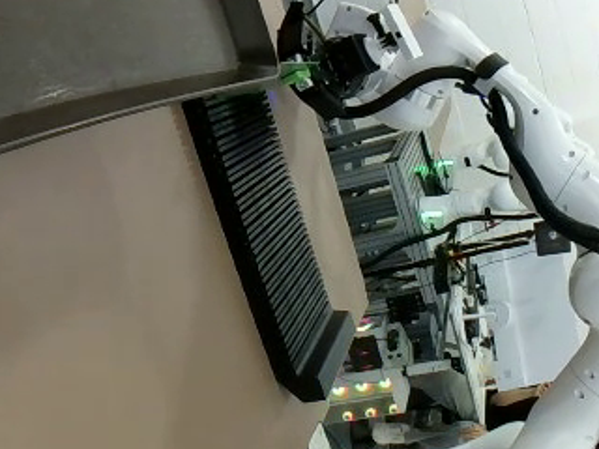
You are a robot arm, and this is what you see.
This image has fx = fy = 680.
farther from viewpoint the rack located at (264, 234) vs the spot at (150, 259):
The rack located at (264, 234).
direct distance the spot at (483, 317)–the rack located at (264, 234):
2.299 meters.
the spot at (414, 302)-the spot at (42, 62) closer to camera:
The spot at (42, 62).
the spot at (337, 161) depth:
2.930 meters.
